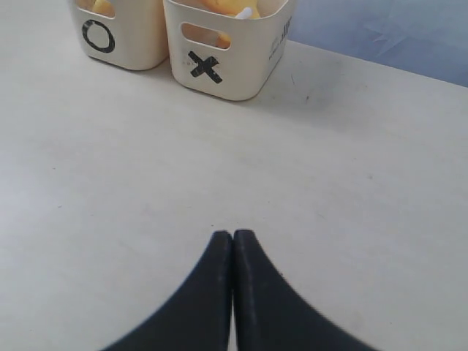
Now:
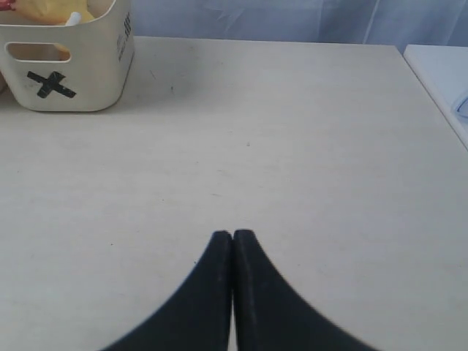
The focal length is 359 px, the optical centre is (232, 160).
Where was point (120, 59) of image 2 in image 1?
[269, 59]
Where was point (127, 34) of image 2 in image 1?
[283, 37]
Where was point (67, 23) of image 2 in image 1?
[237, 16]
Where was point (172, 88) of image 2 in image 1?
[307, 97]
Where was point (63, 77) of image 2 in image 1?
[217, 63]
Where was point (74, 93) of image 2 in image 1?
[220, 80]
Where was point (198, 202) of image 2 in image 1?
[301, 216]
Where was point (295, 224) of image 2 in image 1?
[397, 276]
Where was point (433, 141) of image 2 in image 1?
out of view
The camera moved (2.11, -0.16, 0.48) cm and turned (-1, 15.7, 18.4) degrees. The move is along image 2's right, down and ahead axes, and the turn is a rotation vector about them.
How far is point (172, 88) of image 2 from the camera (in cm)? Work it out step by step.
Same point in image 1: (307, 97)
Lens distortion: small
Without the rotation = (307, 97) rotated by (1, -15.7, -18.4) degrees = (185, 87)
Disparity in x = 185 - 172 = 13 px
Pixels from centre = 185 - 232 = -47 px
Depth = (focal length × move right - pixels from centre × move ahead) / disparity = (359 × 2.11 - (-47) × 0.48) / 13 = (757.49 - (-22.56)) / 13 = 780.05 / 13 = 60.0 cm
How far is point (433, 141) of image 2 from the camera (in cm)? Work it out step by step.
Same point in image 1: out of view, so can't triangulate
Depth by eye ≈ 53.4 cm
